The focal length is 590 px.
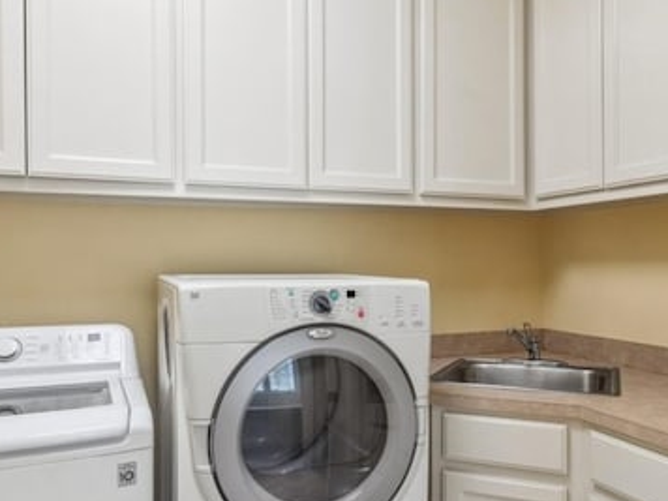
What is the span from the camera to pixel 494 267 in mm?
2496

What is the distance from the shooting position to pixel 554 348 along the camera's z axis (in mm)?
2436

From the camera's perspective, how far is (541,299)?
2.56 m

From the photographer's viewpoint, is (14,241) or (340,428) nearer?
(340,428)

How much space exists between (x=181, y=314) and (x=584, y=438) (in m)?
1.11

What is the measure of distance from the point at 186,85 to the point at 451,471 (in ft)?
4.53

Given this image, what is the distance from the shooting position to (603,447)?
4.85 ft

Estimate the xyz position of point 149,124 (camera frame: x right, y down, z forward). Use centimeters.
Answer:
(-52, -36, 173)

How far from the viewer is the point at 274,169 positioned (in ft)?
6.05

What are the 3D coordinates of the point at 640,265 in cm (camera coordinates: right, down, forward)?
(112, 6, 208)

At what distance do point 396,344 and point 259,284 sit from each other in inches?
15.8

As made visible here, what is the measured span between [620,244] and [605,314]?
10.9 inches

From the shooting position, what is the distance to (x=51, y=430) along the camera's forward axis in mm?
1209

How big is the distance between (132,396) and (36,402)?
243 mm

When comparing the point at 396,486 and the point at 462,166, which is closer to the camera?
the point at 396,486

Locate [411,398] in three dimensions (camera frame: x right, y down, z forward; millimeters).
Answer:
(216, 407, 1595)

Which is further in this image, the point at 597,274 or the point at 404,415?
the point at 597,274

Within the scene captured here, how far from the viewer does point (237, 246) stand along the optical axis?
2152 millimetres

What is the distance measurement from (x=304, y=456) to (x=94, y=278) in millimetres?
940

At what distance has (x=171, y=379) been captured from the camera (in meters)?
1.57

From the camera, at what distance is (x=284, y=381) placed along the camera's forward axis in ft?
5.03
